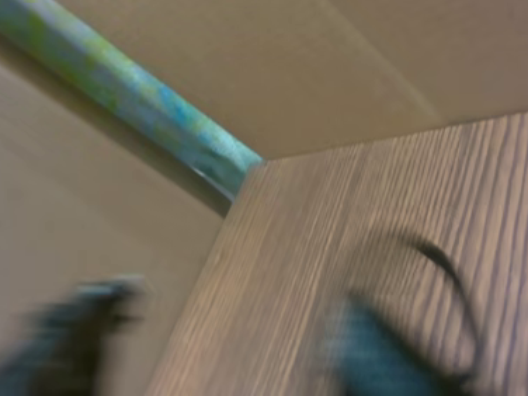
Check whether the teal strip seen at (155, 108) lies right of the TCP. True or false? false
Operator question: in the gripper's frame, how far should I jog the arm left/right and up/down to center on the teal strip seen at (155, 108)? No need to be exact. The gripper should go 8 centimetres left and 10 centimetres down.
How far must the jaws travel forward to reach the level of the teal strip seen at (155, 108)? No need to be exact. Around 38 centimetres forward.
